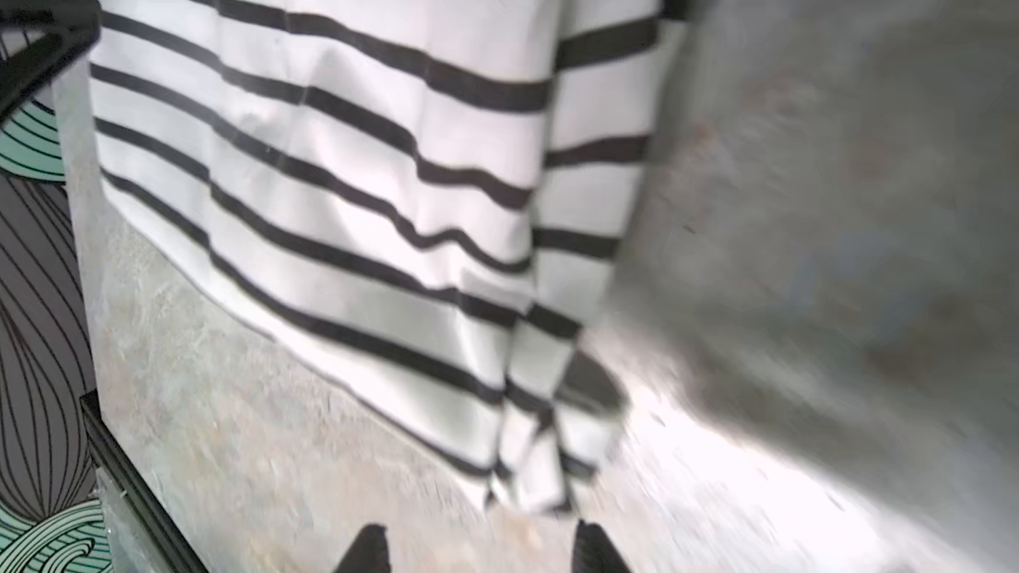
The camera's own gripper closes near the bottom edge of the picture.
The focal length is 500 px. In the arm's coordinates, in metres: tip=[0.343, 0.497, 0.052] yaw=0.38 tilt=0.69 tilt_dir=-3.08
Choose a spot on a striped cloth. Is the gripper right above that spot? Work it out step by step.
Striped cloth: pixel (395, 9)
Where the gripper would land: (563, 453)
Error right in the image: about -0.042 m
Error up in the image: about 0.097 m
Image right, in the arm's axes = (cos(yaw), sin(yaw)) = (cos(0.38), sin(0.38)) = (0.929, 0.371)
Image up, in the arm's axes = (-sin(yaw), cos(yaw)) = (-0.371, 0.929)
Move = error right * image right + error up * image up = -0.042 * (0.929, 0.371) + 0.097 * (-0.371, 0.929) = (-0.075, 0.075) m
New position = tip + move = (0.343, 0.497) + (-0.075, 0.075) = (0.268, 0.572) m
Length of the move = sqrt((-0.075)^2 + 0.075^2) = 0.106 m
Lined up (within 0.02 m)? 0.106 >= 0.02, so no
